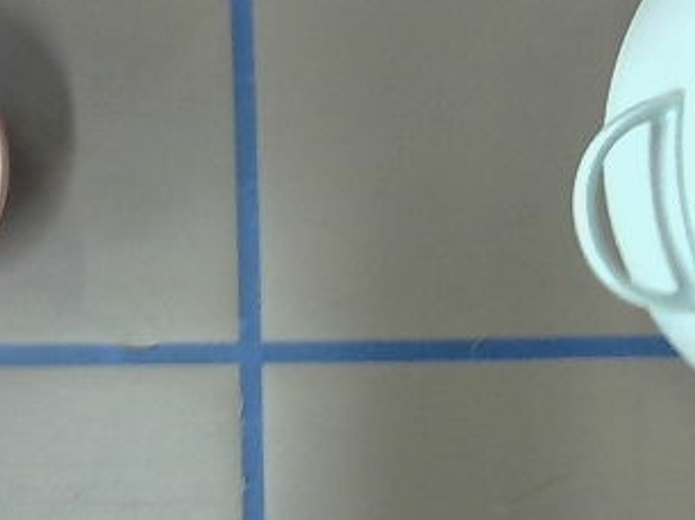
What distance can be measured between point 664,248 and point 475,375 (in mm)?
133

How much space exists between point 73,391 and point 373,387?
0.133 meters

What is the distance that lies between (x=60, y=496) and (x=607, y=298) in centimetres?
25.9

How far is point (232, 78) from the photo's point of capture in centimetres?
45.6

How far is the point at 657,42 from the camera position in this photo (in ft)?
1.241

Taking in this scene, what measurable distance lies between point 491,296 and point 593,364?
5.5 cm

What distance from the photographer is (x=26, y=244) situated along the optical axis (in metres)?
0.462

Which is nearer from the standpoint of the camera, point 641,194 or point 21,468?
point 641,194

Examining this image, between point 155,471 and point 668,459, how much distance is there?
0.229 metres

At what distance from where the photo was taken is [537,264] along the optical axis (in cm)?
46.0

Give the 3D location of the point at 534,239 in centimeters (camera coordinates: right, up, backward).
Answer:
(8.2, 0.9, -46.0)

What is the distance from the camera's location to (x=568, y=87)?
1.491 feet

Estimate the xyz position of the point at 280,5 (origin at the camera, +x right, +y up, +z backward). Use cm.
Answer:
(-2.9, 11.0, -45.3)

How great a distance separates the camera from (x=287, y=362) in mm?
465

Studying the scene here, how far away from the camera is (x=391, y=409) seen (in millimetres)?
466

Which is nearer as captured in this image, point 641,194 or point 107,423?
point 641,194

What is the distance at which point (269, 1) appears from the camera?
45.3 centimetres

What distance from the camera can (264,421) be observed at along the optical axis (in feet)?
1.533

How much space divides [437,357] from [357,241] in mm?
62

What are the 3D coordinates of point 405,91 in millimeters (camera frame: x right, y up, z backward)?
(25, 73, -455)

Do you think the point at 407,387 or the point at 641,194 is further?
the point at 407,387
